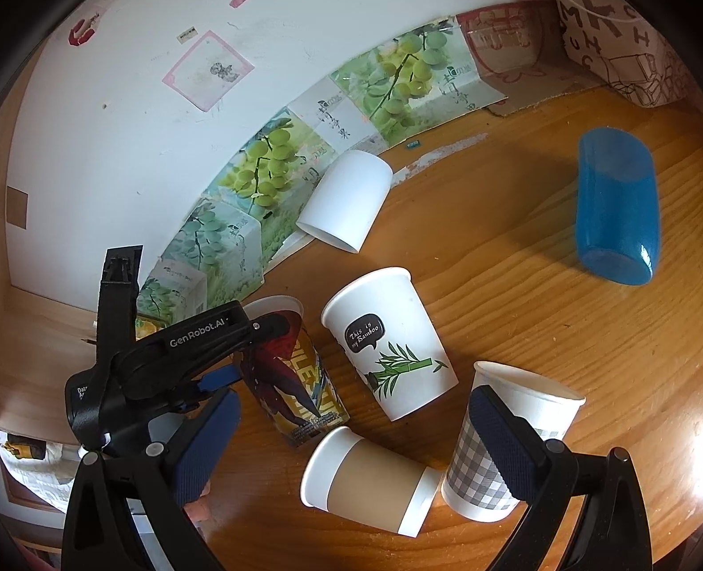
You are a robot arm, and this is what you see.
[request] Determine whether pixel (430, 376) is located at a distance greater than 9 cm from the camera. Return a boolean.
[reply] True
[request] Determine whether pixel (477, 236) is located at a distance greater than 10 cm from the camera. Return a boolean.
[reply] True
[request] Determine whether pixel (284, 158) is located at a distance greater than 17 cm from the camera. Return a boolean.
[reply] True
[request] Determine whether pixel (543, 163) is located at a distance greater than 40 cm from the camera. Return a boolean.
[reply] False
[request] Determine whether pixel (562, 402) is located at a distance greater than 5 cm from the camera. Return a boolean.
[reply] True
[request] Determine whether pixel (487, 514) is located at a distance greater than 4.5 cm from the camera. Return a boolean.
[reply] True
